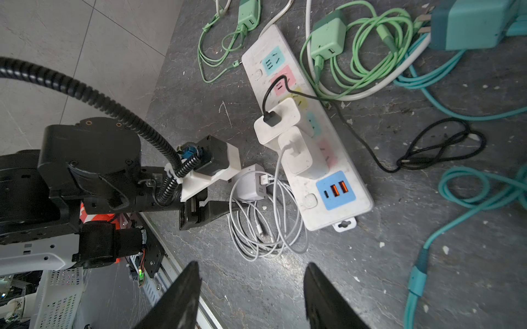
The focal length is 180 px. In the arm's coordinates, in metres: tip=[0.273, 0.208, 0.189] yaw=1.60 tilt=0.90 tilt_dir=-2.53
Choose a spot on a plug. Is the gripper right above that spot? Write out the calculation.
Plug: at (250, 185)
Going straight down, the gripper lands at: (329, 235)
Gap right in the image ~ -0.104 m
Gap up in the image ~ 0.067 m
Image right, in the arm's axes = (cos(yaw), sin(yaw)) = (cos(1.60), sin(1.60)) = (-0.029, 1.000)
Image up, in the arm's axes = (-sin(yaw), cos(yaw)) = (-1.000, -0.029)
Move = gap right * image right + gap up * image up = -0.104 * (-0.029, 1.000) + 0.067 * (-1.000, -0.029) = (-0.064, -0.106) m
Goal = tip + move = (0.273, 0.208) + (-0.064, -0.106) = (0.209, 0.102) m
Distance to move = sqrt((-0.064)**2 + (-0.106)**2) = 0.124 m
Lined up (within 0.02 m)? 0.124 >= 0.02, so no
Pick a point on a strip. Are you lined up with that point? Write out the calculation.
Strip: at (350, 204)
Going straight down, the gripper lands at: (329, 235)
Gap right in the image ~ 0.033 m
Gap up in the image ~ 0.034 m
Image right, in the arm's axes = (cos(yaw), sin(yaw)) = (cos(1.60), sin(1.60)) = (-0.029, 1.000)
Image up, in the arm's axes = (-sin(yaw), cos(yaw)) = (-1.000, -0.029)
Move = gap right * image right + gap up * image up = 0.033 * (-0.029, 1.000) + 0.034 * (-1.000, -0.029) = (-0.035, 0.032) m
Goal = tip + move = (0.273, 0.208) + (-0.035, 0.032) = (0.238, 0.240) m
Distance to move = sqrt((-0.035)**2 + 0.032**2) = 0.047 m
Lined up (within 0.02 m)? 0.047 >= 0.02, so no
